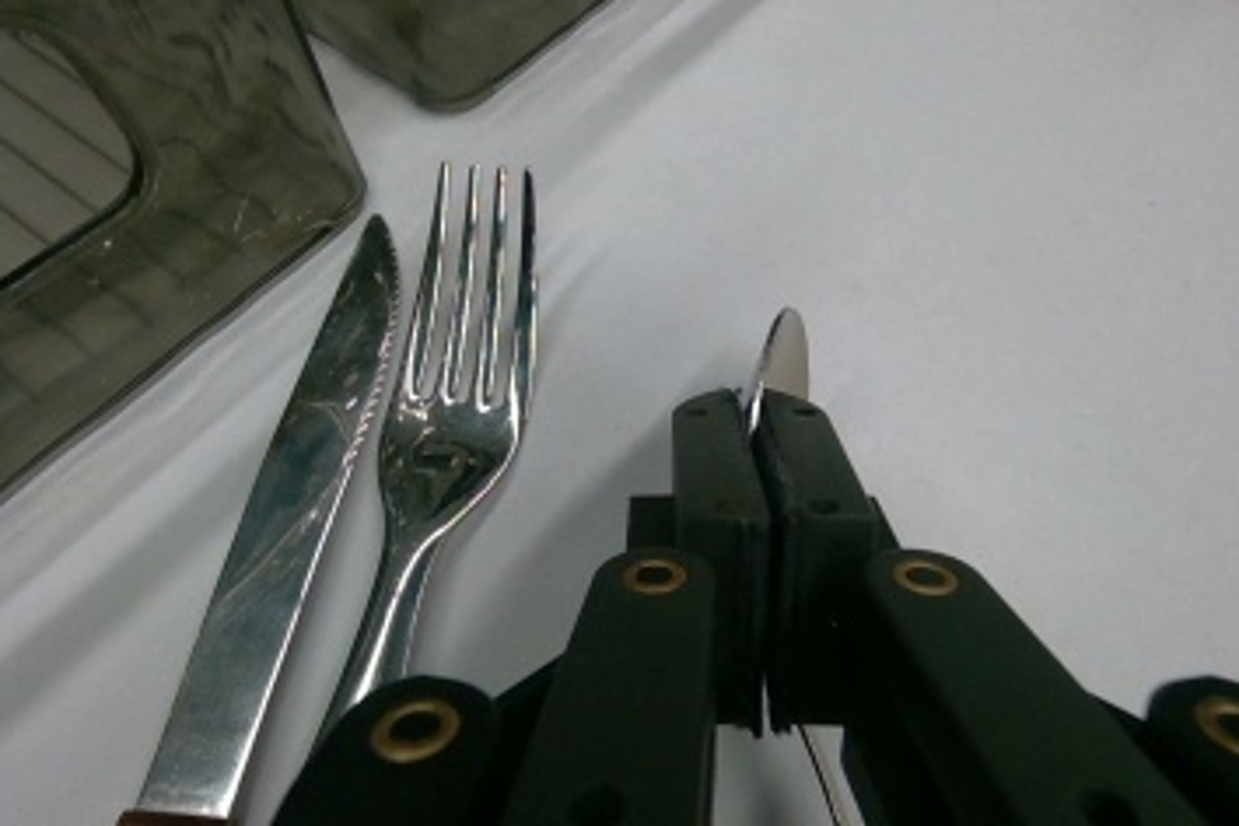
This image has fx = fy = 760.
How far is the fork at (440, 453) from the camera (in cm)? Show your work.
Physical size ≈ 2.1 cm
Edge pixels: (383, 441), (506, 469)
Size in the image = √((506 − 383)² + (469 − 441)²) = 126 px
Distance = focal length × physical size ÷ size in the image = 760 × 2.1 ÷ 126 = 12.7 cm
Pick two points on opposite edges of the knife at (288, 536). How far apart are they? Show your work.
Physical size ≈ 1.4 cm
Edge pixels: (243, 518), (321, 550)
Size in the image = √((321 − 243)² + (550 − 518)²) = 84 px
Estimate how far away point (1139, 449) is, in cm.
13.7
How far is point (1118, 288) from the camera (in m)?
0.154
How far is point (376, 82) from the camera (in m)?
0.173
